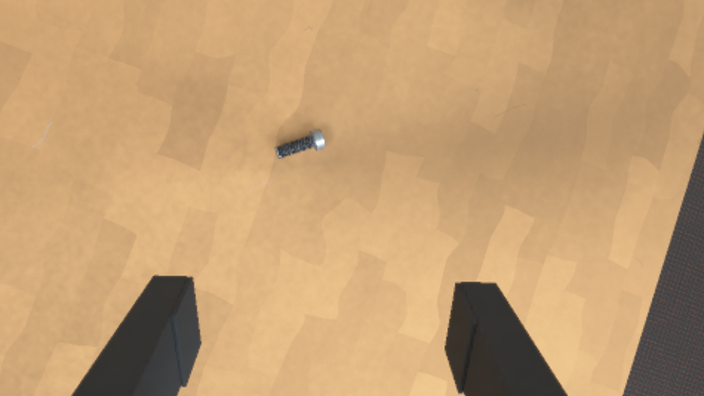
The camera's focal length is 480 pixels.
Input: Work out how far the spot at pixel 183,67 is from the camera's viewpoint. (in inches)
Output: Approximately 8.0in.
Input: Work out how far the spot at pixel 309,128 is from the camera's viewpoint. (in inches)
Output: Approximately 8.5in.
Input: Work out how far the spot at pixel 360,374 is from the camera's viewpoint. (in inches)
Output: Approximately 8.7in.
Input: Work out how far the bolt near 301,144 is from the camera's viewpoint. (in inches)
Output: Approximately 8.2in.
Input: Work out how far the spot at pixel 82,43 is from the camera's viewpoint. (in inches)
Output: Approximately 7.6in.
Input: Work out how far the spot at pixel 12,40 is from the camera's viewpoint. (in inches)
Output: Approximately 7.4in.
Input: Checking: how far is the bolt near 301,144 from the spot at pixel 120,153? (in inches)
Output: Approximately 3.0in.
